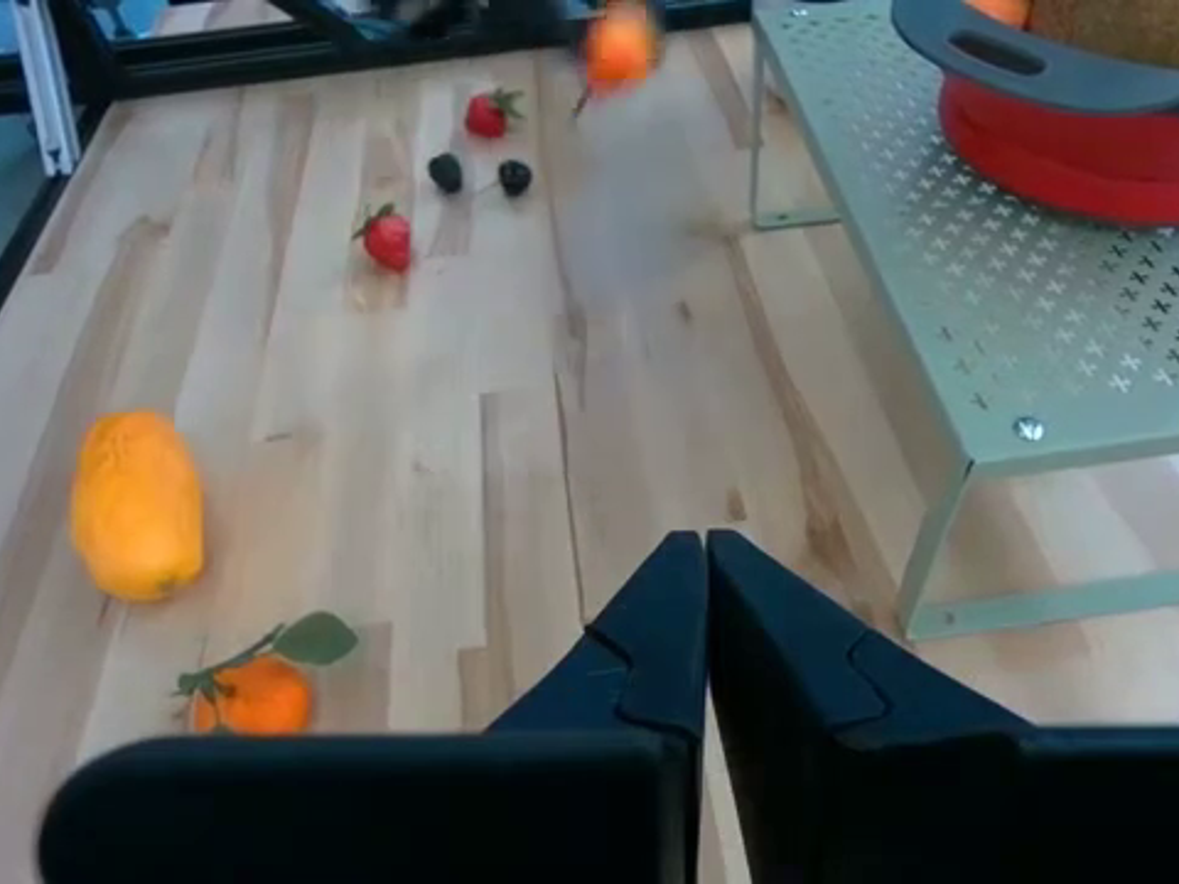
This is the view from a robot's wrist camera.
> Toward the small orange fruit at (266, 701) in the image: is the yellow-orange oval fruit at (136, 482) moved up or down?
down
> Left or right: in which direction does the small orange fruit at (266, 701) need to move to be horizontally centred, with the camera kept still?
right
